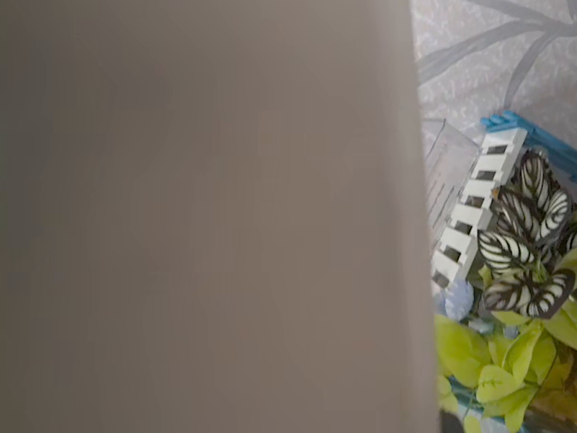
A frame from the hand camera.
[request] How far is the surface at (448,159) from me, looking through this camera, in centimetres? Use a full sentence.
[reply] The estimated depth of the surface at (448,159) from the camera is 56.3 cm.
[request] What's the range from the camera to the surface at (476,333), in centimetres? Tell me briefly.
[reply] The scene depth at the surface at (476,333) is 46.2 cm.
[request] Which is closer to where the photo was taken from, the surface at (432,422) or the surface at (485,117)? Use a full sentence.
[reply] Of the surface at (485,117) and the surface at (432,422), the one nearer the lens is the surface at (432,422).
[request] How far are the surface at (498,356) and the surface at (475,139) from each other, in centimetres? Use a full sentence.
[reply] The distance from the surface at (498,356) to the surface at (475,139) is 25.8 cm.
[request] Tell me the distance from the camera to the surface at (428,2). In centimetres, please. Use a full sentence.
[reply] The camera is separated from the surface at (428,2) by 57.7 cm.
[request] Tell me the distance between the surface at (432,422) and the surface at (485,117). In centimetres, please. Use a full sentence.
[reply] A string stretched from the surface at (432,422) to the surface at (485,117) would measure 57.2 cm.
